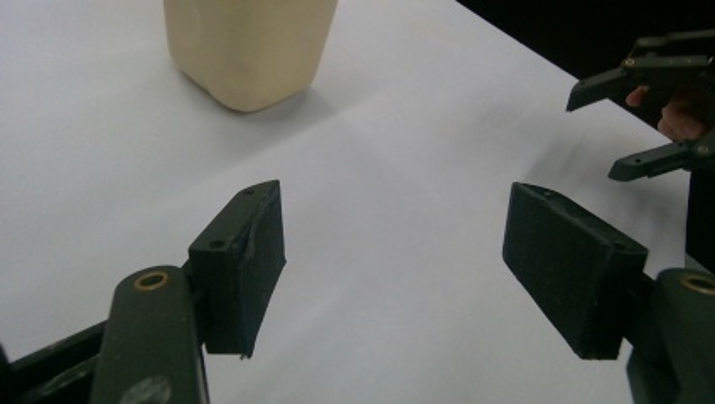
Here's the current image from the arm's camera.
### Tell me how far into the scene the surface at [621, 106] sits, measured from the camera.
about 18.3 inches

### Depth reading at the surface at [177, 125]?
about 9.0 inches

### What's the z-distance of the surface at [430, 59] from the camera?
about 15.1 inches

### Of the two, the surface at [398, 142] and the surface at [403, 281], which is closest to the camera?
the surface at [403, 281]

